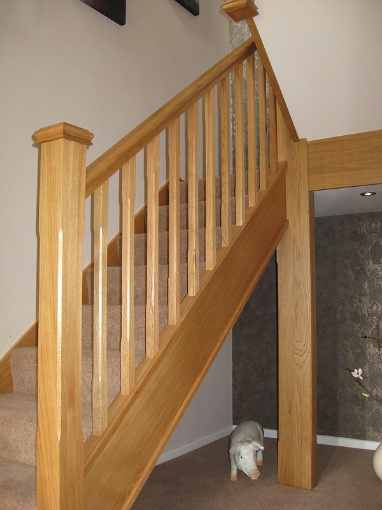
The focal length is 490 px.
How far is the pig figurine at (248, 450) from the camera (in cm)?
287.1
